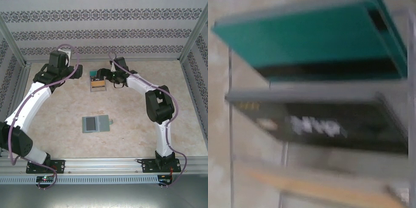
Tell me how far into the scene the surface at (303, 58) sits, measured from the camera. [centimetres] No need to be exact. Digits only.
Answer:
17
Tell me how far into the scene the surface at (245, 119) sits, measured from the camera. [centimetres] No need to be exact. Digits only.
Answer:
26
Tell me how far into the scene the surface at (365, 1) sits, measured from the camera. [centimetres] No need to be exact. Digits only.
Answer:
12
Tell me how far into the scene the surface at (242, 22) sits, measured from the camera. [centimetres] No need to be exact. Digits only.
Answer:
15
